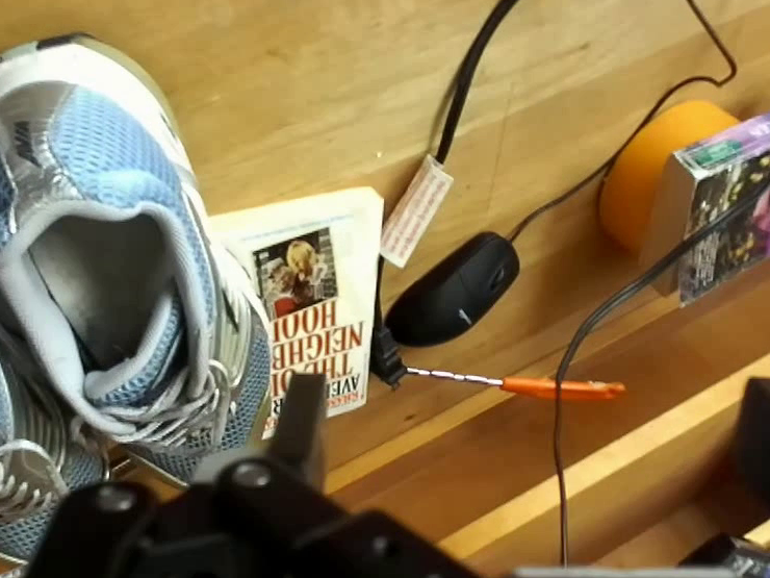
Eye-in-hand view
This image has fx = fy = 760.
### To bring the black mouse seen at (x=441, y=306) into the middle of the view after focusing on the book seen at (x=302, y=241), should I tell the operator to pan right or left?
right

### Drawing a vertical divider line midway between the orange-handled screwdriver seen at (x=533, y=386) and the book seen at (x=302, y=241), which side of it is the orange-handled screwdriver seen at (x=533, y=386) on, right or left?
right

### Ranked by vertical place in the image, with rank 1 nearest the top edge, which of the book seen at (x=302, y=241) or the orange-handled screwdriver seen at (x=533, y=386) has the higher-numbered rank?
the orange-handled screwdriver

